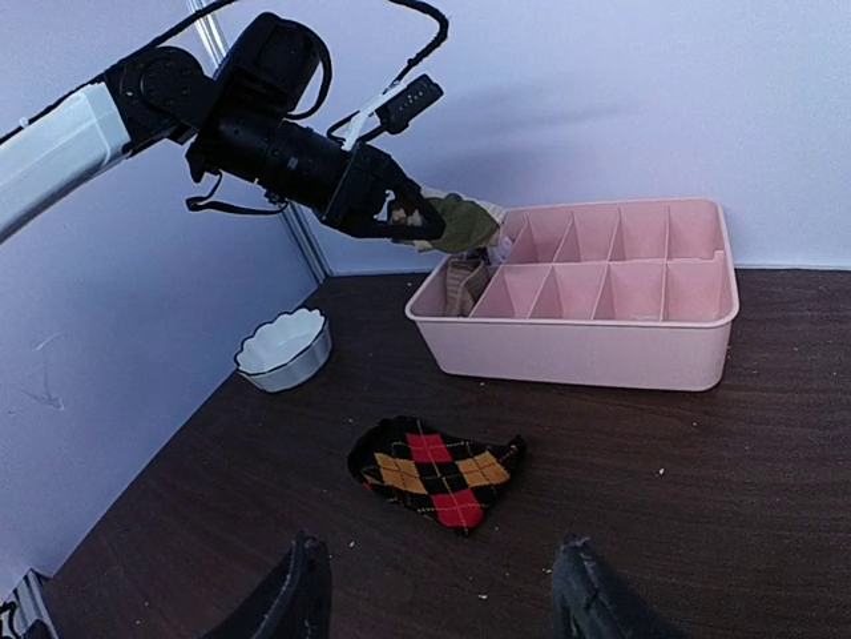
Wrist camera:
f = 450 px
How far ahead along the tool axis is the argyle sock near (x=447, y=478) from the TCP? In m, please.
0.208 meters.

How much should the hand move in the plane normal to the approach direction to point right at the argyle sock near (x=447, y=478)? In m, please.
0.010 meters to the right / 0.176 meters down.

